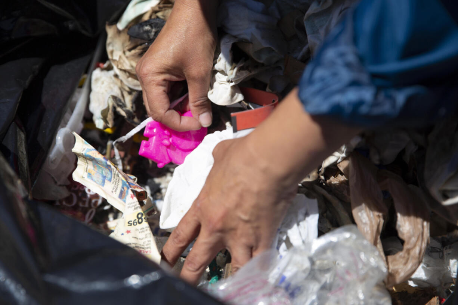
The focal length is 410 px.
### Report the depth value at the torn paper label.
Close to 0.411 metres.

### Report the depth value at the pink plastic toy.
Close to 0.474 metres.

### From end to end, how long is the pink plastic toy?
It's about 0.079 metres long.

